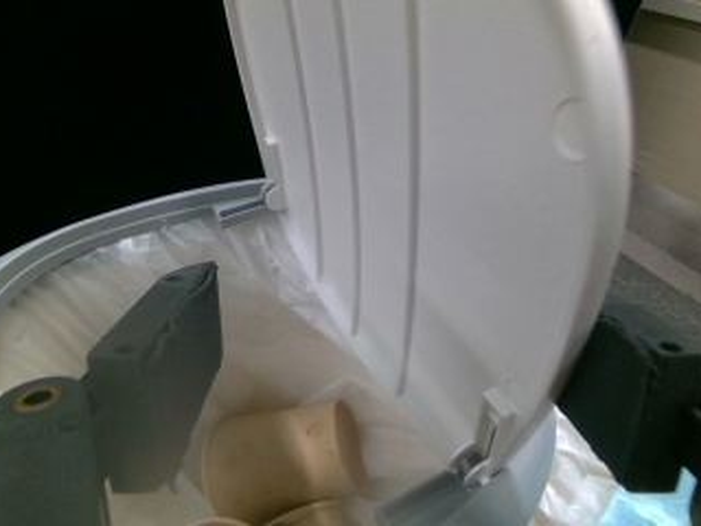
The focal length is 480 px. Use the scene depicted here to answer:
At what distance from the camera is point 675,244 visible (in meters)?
1.664

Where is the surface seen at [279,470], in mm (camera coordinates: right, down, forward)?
(-41, 119, 272)

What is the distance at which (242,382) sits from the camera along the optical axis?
305 millimetres

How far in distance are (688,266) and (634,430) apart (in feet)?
6.021

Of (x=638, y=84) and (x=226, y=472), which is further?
(x=638, y=84)

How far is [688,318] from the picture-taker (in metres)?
1.399

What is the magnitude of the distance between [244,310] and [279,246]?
0.049m

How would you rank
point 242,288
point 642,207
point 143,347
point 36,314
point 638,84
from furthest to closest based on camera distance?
point 642,207
point 638,84
point 242,288
point 36,314
point 143,347

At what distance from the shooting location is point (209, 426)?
0.979ft

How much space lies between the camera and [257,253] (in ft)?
0.752

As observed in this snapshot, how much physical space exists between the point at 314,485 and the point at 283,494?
1.8 cm

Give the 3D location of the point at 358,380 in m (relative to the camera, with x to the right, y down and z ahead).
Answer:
(0.004, 0.070, 0.286)

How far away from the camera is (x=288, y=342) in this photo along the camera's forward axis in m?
0.291

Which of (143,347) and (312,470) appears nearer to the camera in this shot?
(143,347)

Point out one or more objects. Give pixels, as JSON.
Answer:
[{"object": "lid", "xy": [461, 165]}]

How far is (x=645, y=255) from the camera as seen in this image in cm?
162.2

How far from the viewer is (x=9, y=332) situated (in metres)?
0.185

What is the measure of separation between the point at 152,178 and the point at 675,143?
1.454m
